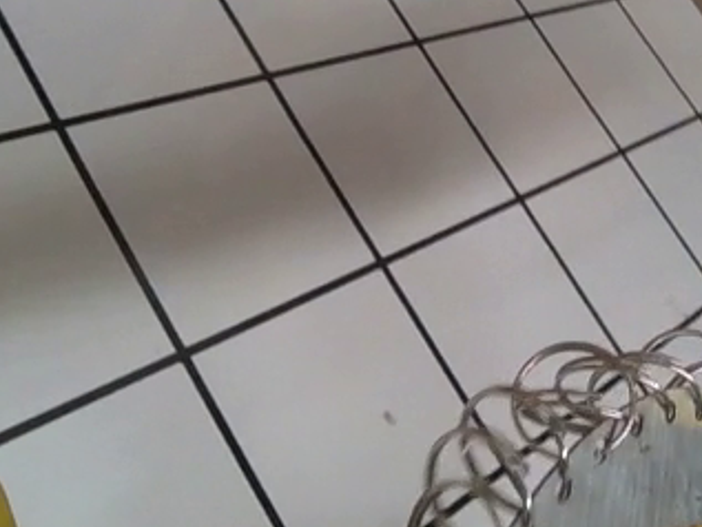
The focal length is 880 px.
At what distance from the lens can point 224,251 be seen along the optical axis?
1.140 ft

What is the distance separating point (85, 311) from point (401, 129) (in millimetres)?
181

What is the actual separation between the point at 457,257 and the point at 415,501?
0.380ft

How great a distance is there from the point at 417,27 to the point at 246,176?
15.3 centimetres

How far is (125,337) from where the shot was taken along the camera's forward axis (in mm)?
314

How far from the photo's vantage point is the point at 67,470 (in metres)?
0.287

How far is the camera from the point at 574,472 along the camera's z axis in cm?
14.7

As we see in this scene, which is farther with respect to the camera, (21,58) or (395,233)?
(395,233)

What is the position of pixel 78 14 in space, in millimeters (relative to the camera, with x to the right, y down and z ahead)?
(-111, -103, 363)

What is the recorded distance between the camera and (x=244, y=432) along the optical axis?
0.319 metres

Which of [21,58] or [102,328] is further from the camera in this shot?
[21,58]

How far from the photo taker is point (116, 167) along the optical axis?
341 millimetres

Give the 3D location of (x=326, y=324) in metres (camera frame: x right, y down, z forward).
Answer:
(-0.009, 0.024, 0.354)

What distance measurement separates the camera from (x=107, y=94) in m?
0.354

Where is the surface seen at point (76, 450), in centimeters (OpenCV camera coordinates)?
(-8.6, 5.9, 29.0)

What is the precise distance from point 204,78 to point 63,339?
0.440ft

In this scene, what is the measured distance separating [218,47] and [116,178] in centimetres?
8.7

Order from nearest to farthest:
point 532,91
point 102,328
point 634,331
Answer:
point 102,328, point 634,331, point 532,91

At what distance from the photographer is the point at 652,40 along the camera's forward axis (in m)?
0.576

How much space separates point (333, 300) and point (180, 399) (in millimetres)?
77

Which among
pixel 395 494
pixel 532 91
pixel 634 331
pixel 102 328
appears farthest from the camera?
pixel 532 91

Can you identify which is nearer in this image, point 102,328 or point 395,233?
point 102,328

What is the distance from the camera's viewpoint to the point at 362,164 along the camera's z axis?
1.315 ft
